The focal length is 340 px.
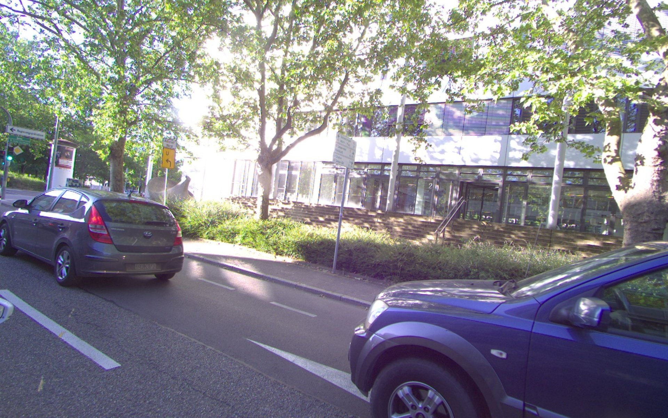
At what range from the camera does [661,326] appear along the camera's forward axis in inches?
104

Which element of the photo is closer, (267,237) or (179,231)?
(179,231)

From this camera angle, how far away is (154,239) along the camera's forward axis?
5.61m

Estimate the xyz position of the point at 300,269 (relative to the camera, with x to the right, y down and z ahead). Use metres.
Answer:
(-0.96, 1.34, 9.39)

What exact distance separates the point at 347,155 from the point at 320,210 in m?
10.7

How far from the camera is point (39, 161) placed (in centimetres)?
4696

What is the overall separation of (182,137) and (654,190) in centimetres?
2275

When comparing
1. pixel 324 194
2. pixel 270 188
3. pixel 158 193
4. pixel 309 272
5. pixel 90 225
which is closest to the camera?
pixel 90 225

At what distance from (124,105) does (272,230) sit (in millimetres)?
11434

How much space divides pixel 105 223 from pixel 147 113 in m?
18.2

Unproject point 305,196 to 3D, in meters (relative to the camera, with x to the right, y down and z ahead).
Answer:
(-2.64, -1.83, 29.96)

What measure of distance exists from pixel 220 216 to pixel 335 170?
1310cm

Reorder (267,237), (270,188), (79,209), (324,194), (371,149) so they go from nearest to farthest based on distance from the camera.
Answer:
1. (79,209)
2. (267,237)
3. (270,188)
4. (371,149)
5. (324,194)

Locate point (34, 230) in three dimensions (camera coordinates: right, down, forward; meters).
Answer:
(-5.10, 0.20, 5.82)

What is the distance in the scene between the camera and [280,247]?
10.6m

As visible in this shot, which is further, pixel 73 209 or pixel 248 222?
pixel 248 222

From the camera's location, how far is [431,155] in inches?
837

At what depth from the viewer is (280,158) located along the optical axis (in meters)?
11.9

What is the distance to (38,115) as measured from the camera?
123 ft

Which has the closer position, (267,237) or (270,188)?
(267,237)

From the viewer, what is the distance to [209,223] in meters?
12.4

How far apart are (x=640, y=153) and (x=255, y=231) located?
9.88 m

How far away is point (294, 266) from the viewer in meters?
9.66
